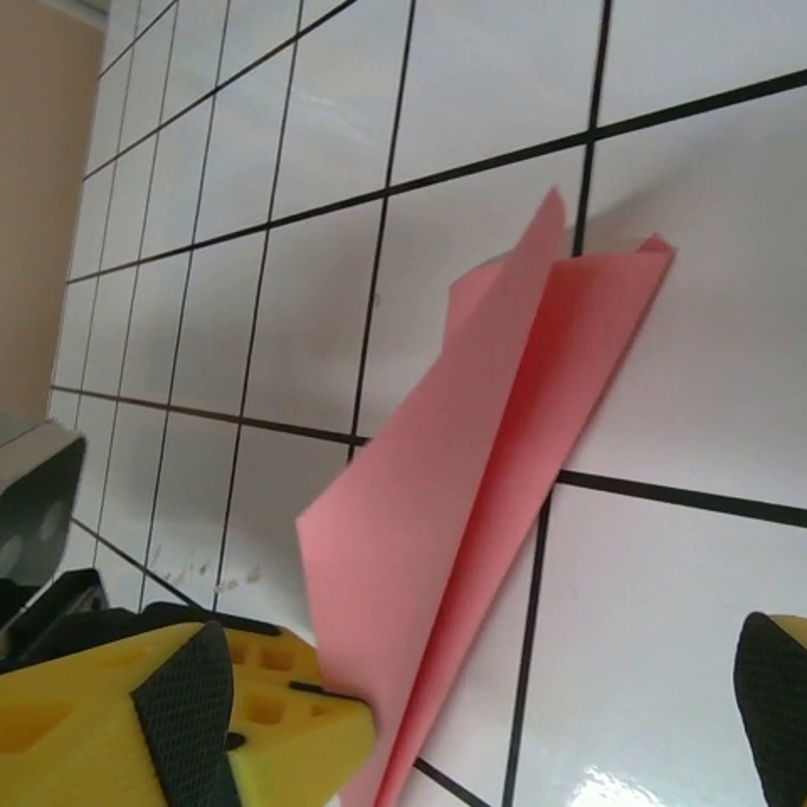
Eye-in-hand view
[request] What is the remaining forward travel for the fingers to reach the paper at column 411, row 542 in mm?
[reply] 67 mm ahead.
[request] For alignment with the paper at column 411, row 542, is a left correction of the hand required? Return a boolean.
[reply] true
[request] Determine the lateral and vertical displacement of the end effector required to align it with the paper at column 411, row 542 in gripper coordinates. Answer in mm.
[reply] It's 17 mm left and 32 mm down in the gripper's frame.
